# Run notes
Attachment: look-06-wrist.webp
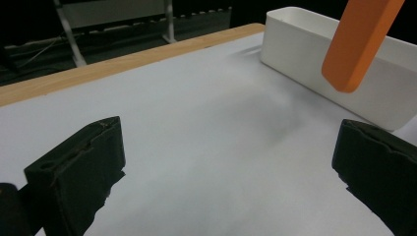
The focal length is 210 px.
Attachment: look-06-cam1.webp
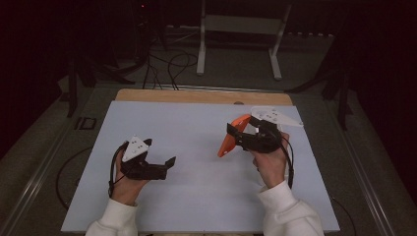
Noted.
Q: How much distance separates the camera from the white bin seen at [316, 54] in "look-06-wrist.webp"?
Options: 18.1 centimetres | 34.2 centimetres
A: 34.2 centimetres
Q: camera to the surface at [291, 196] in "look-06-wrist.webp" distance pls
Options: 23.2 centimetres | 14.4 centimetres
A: 23.2 centimetres
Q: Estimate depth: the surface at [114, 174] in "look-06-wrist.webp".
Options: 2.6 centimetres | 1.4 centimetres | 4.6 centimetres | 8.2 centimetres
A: 8.2 centimetres
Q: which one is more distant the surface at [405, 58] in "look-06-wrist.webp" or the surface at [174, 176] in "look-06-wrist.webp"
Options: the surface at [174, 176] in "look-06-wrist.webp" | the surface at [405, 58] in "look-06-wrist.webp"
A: the surface at [405, 58] in "look-06-wrist.webp"
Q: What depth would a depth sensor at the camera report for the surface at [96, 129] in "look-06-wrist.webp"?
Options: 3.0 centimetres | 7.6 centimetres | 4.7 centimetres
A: 7.6 centimetres
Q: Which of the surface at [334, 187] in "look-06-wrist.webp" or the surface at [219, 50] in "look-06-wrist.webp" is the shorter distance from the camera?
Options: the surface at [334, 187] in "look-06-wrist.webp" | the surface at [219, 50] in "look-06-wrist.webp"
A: the surface at [334, 187] in "look-06-wrist.webp"
